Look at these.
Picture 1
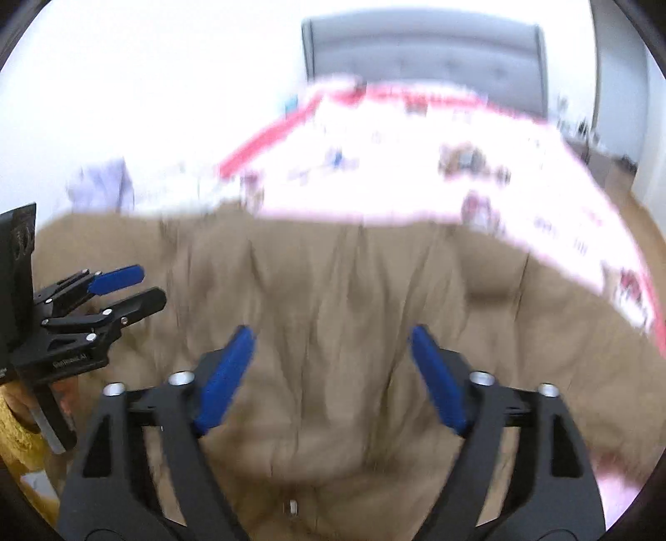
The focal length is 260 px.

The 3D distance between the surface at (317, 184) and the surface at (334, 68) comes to 135.0 centimetres.
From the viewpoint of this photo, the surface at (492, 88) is 97.1 centimetres away.
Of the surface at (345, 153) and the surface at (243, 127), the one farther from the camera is the surface at (243, 127).
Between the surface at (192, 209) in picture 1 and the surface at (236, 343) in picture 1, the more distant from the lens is the surface at (192, 209) in picture 1.
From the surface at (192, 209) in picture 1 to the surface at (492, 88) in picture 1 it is 155.5 centimetres.
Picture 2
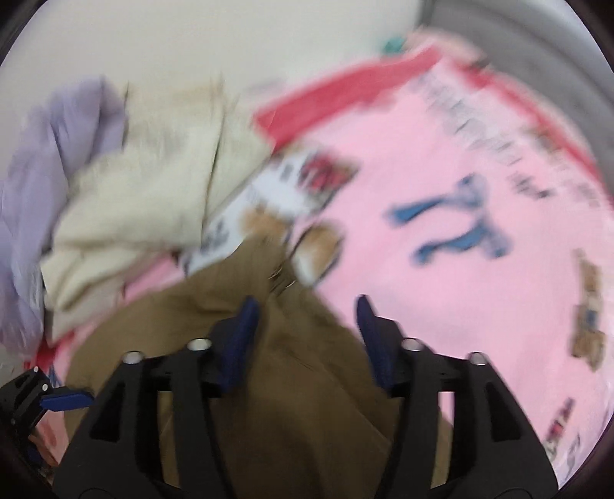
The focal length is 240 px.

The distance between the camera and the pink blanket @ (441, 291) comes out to 21.8 centimetres.
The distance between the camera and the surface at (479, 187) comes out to 29.3 centimetres.
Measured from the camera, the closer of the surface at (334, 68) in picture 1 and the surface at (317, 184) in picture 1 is the surface at (317, 184) in picture 1.
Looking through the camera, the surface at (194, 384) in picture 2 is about 5.7 centimetres away.
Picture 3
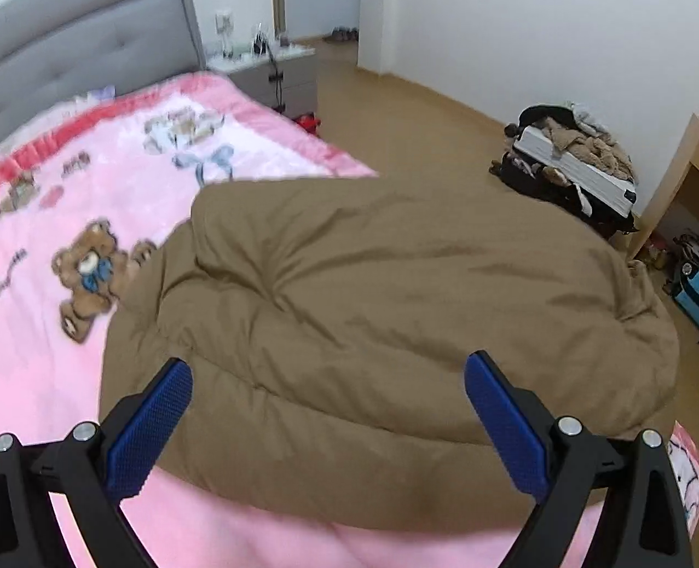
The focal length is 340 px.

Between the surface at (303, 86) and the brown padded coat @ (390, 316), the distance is 153.9 centimetres.
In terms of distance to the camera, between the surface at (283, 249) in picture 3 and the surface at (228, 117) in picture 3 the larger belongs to the surface at (228, 117) in picture 3.
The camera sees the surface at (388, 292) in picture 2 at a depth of 22.3 centimetres.
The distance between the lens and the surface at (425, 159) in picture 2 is 32.3 centimetres.
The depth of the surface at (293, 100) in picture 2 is 42.0 centimetres.
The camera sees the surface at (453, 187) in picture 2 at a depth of 29.1 centimetres.
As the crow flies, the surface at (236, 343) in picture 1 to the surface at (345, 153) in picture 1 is 62.4 centimetres.
